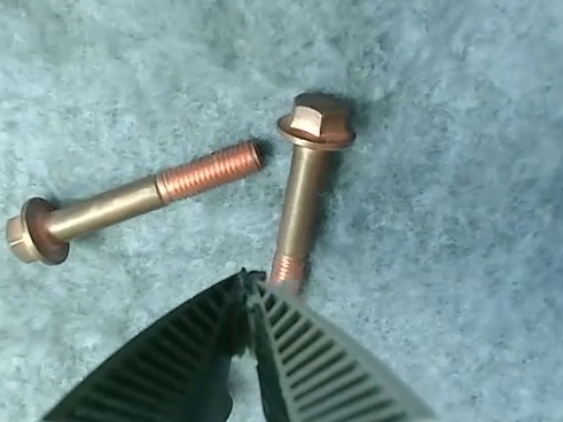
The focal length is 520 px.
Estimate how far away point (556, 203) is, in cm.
14.8
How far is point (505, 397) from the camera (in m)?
0.181
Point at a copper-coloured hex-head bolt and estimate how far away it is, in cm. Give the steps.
Position in the image: (40, 234)
Edge pixels: (7, 240), (234, 181)
Apparent size = √((234 − 7)² + (240 − 181)²) = 235 px
Real size ≈ 6.5 cm
Distance = focal length × real size ÷ apparent size = 520 × 6.5 ÷ 235 = 14.4 cm
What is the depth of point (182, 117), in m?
0.142
